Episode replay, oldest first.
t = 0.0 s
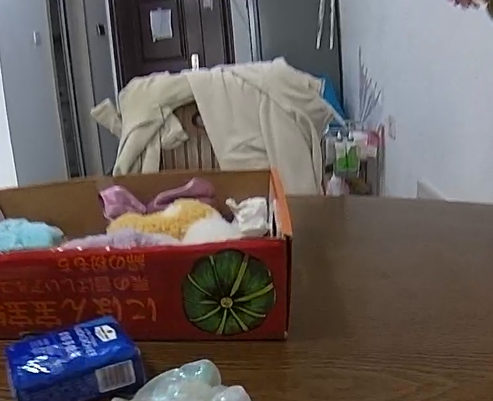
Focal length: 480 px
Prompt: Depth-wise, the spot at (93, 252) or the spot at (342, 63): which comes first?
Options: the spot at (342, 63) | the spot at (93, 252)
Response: the spot at (93, 252)

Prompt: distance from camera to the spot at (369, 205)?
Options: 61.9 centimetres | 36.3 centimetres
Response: 61.9 centimetres

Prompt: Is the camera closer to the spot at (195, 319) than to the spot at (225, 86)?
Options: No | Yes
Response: Yes

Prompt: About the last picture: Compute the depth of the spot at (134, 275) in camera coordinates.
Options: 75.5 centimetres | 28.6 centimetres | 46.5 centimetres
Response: 28.6 centimetres

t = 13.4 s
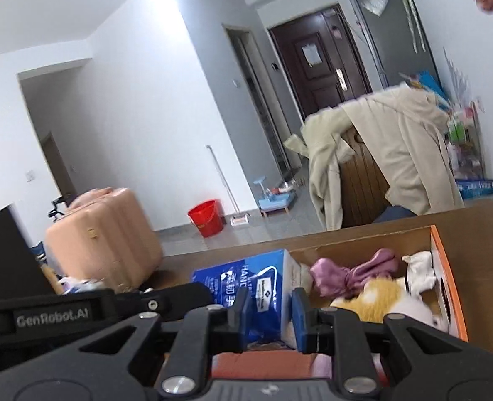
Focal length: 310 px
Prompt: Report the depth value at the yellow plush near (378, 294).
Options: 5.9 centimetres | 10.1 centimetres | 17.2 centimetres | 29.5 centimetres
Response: 29.5 centimetres

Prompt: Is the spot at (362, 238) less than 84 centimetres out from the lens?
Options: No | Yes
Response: Yes

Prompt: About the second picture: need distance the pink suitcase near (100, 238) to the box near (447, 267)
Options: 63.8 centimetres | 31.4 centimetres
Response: 63.8 centimetres

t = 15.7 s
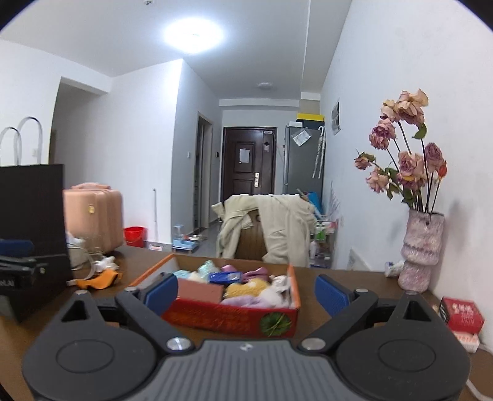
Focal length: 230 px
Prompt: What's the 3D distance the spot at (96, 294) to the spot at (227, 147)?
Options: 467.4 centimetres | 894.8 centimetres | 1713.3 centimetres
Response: 467.4 centimetres

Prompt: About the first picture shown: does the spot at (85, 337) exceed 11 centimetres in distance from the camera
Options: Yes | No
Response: Yes

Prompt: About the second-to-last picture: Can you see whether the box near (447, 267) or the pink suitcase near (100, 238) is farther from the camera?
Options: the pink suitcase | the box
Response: the pink suitcase

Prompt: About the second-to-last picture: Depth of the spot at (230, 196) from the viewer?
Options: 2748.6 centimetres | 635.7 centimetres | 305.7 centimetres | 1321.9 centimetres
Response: 305.7 centimetres

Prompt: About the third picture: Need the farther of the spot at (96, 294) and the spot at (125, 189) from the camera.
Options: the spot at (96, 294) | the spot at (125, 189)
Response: the spot at (125, 189)

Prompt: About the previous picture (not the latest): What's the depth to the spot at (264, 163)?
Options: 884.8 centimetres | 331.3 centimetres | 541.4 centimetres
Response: 331.3 centimetres

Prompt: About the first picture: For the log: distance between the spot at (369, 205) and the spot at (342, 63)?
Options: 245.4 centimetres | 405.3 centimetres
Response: 245.4 centimetres

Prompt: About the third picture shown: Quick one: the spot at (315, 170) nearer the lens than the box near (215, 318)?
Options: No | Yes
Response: No

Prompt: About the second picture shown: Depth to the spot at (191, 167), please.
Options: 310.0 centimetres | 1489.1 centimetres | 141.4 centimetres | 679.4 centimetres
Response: 310.0 centimetres

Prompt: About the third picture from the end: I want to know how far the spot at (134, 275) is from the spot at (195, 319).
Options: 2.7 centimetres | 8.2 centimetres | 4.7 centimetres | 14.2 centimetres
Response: 4.7 centimetres

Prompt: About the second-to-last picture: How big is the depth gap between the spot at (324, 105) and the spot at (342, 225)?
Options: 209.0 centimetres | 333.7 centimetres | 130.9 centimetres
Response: 333.7 centimetres

